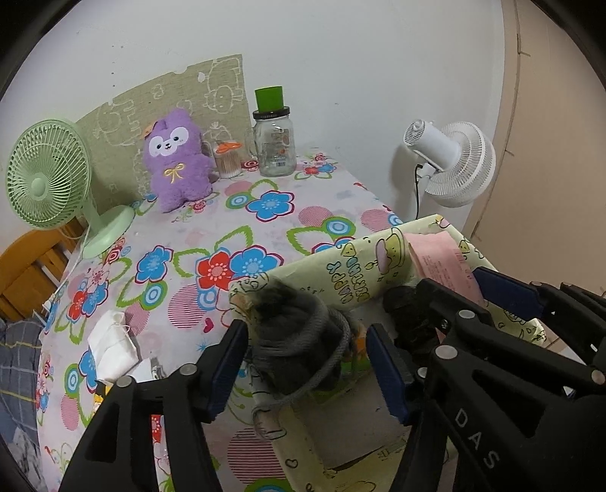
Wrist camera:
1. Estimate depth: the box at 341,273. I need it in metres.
0.175 metres
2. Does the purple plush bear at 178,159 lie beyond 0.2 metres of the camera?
yes
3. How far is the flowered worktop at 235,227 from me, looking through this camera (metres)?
0.353 metres
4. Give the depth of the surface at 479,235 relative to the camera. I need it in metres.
0.992 metres
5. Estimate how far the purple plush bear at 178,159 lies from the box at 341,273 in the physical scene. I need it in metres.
0.394 metres
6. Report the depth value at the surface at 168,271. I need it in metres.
0.299 metres
